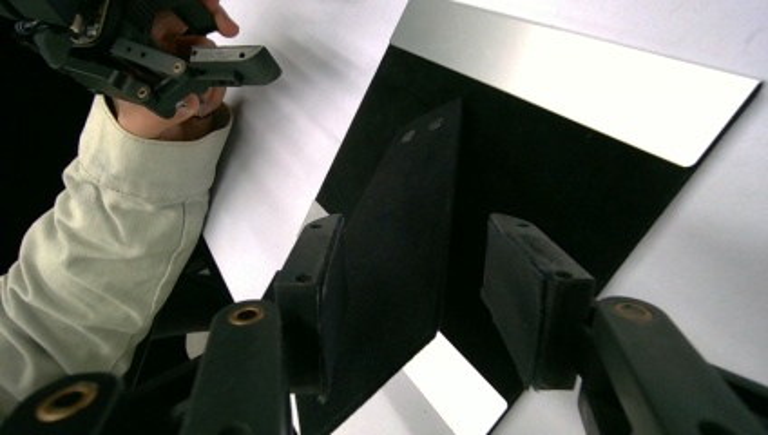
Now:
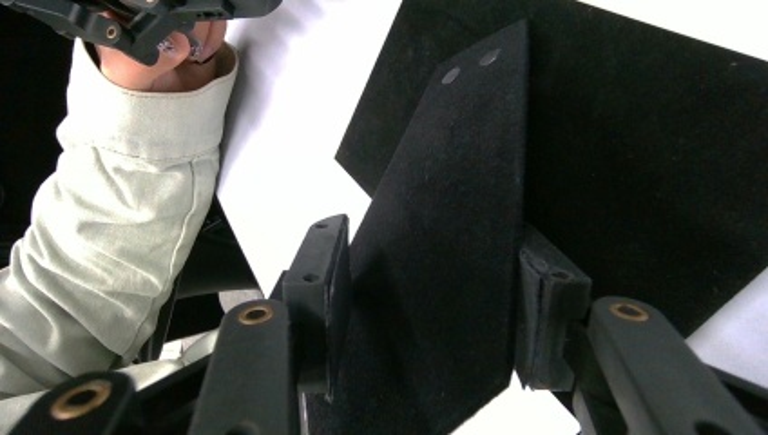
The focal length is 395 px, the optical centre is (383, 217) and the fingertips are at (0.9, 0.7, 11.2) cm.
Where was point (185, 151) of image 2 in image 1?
[180, 192]
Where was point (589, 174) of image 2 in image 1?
[507, 209]
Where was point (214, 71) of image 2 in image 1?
[211, 125]
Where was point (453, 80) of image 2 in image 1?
[410, 139]
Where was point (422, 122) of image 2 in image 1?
[386, 169]
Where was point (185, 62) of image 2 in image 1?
[192, 117]
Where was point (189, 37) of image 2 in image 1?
[200, 98]
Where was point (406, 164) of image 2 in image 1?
[373, 201]
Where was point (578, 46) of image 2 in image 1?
[496, 118]
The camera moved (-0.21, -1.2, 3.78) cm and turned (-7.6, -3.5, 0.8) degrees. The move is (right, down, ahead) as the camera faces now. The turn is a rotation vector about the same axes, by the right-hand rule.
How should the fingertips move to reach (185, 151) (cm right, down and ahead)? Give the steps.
Match in image 1: (180, 192)
Lens distortion: small
With the camera's turn undone = (180, 192) rotated by (7.6, 3.5, -0.8) degrees = (206, 143)
Disparity in x = 206 - 185 = 21 px
Pixels from centre = 206 - 383 = -177 px
Depth = (focal length · move right - pixels from centre · move ahead) / disparity = (395 · (-0.21) - (-177) · 3.78) / 21 = (-82.95 - (-669.06)) / 21 = 586.11 / 21 = 27.9 cm
Right of the camera = (x - centre x) · depth / focal length = (185 - 383) · 27.9 / 395 = -14.0 cm
Down from the camera = (y - centre y) · depth / focal length = (151 - 217) · 27.9 / 395 = -4.7 cm
Offset = (right, down, depth) - fingertips = (-14.0, -4.7, 27.9) - (0.9, 0.7, 11.2) = (-14.9, -5.4, 16.7) cm
Between the fingers? no
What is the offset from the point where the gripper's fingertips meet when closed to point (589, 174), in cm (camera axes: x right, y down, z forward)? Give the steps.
Match in image 1: (507, 209)
Lens distortion: small
With the camera's turn undone = (507, 209) rotated by (7.6, 3.5, -0.8) degrees = (535, 153)
Disparity in x = 535 - 589 = -54 px
Pixels from centre = 535 - 383 = 152 px
Depth = (focal length · move right - pixels from centre · move ahead) / disparity = (395 · (-0.21) - 152 · 3.78) / (-54) = (-82.95 - 574.56) / (-54) = -657.51 / (-54) = 12.2 cm
Right of the camera = (x - centre x) · depth / focal length = (589 - 383) · 12.2 / 395 = 6.4 cm
Down from the camera = (y - centre y) · depth / focal length = (174 - 217) · 12.2 / 395 = -1.3 cm
Offset = (right, down, depth) - fingertips = (6.4, -1.3, 12.2) - (0.9, 0.7, 11.2) = (5.5, -2.0, 1.0) cm
Between the fingers? no
